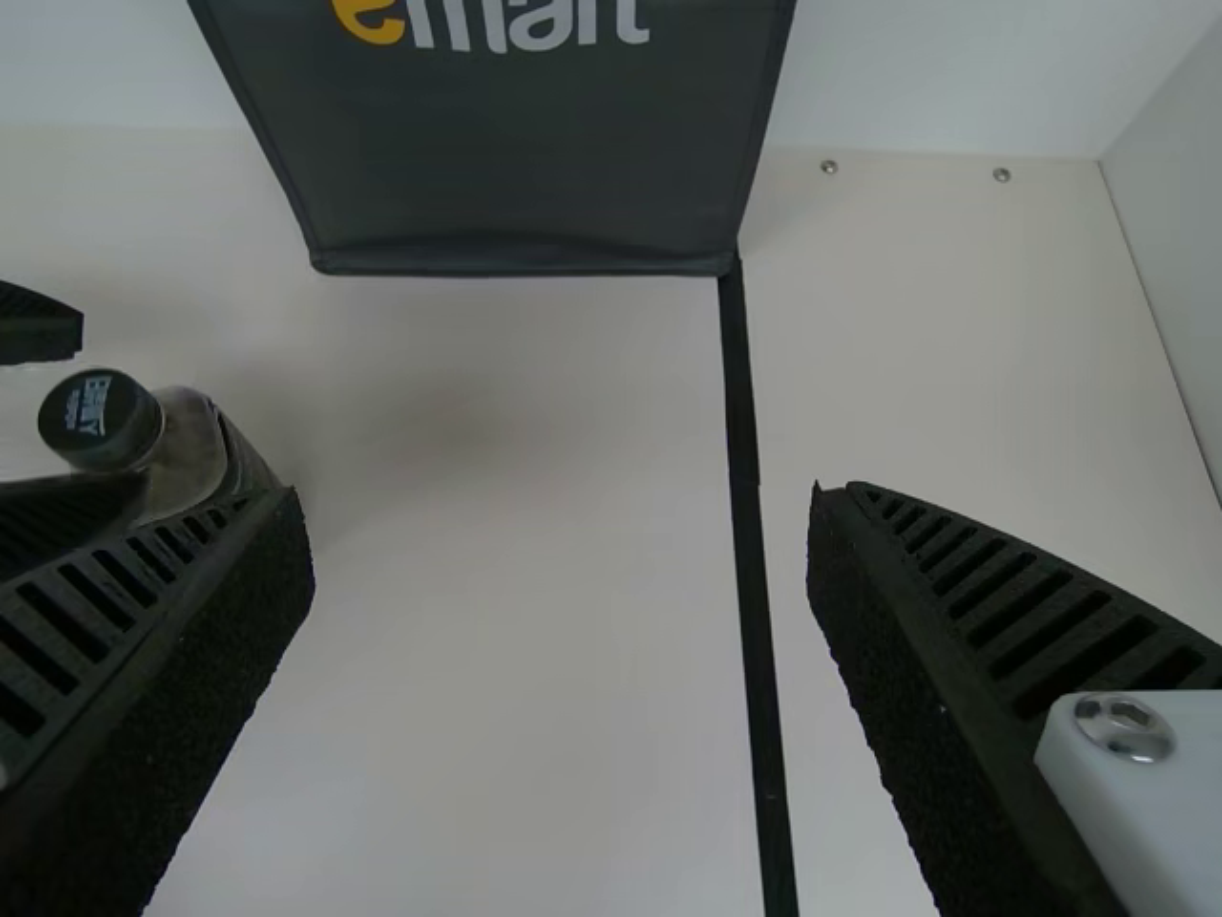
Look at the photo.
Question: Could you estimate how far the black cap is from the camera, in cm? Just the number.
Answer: 29.0

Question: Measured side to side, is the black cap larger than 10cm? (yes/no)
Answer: No.

